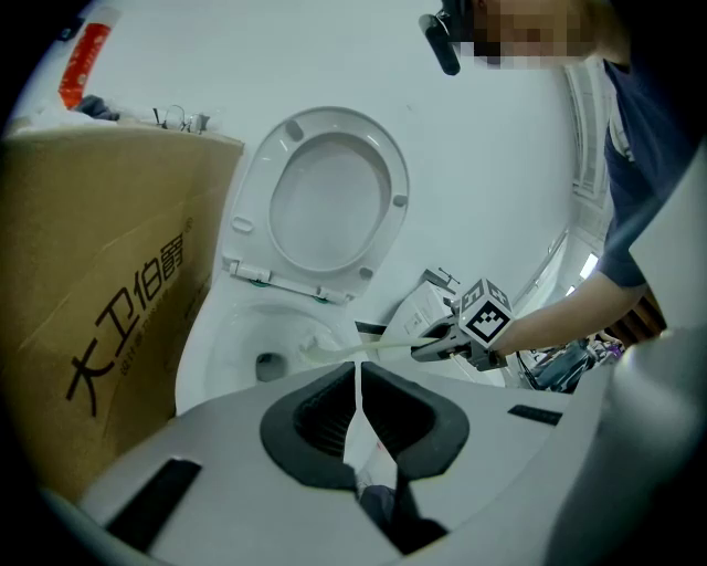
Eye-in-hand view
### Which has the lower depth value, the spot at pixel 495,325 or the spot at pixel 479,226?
the spot at pixel 495,325

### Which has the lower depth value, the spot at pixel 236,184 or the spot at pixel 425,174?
the spot at pixel 236,184

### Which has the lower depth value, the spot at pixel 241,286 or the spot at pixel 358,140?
the spot at pixel 358,140

